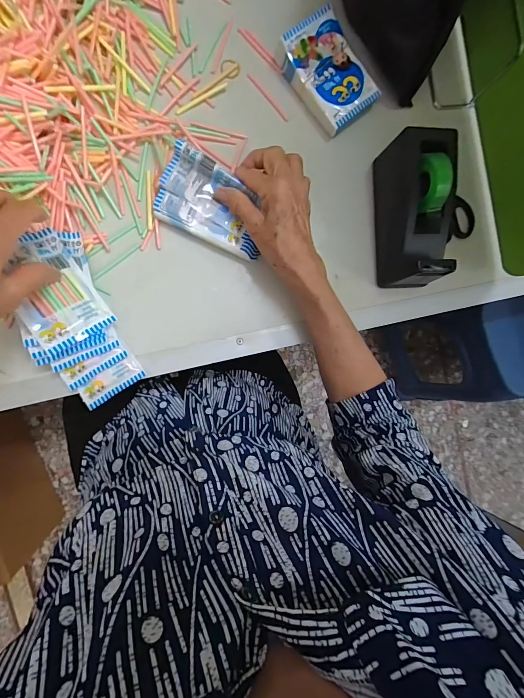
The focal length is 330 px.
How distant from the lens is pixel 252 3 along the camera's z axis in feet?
1.217

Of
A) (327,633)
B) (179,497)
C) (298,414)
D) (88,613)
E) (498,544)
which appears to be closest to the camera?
(327,633)

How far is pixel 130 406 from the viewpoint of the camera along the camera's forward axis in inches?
17.72

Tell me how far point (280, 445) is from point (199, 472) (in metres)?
0.088

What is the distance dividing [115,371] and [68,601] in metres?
0.196

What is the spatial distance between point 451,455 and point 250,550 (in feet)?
3.853

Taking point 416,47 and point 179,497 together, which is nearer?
point 179,497

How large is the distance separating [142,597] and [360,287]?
0.366 metres

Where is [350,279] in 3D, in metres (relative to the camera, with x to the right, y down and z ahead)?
(0.114, -0.089, 0.427)

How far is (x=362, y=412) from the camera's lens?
355 mm

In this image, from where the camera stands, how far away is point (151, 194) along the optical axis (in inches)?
13.71

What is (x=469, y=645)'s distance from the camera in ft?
0.557

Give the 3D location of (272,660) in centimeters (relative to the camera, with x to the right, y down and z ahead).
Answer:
(0.5, 15.9, 16.9)

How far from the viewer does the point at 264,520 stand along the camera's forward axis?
25.3 cm

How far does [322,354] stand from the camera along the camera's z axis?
1.177 ft

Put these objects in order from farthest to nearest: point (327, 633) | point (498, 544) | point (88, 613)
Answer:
1. point (498, 544)
2. point (88, 613)
3. point (327, 633)

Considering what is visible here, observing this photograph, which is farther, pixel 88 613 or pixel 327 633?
pixel 88 613

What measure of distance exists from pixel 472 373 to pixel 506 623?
2.399 feet

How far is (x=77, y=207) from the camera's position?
13.26 inches

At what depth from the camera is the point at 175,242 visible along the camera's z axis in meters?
0.357

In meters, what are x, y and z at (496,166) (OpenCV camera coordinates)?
(0.462, -0.360, 0.656)

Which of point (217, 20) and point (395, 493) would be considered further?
point (217, 20)

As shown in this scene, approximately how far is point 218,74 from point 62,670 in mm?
506
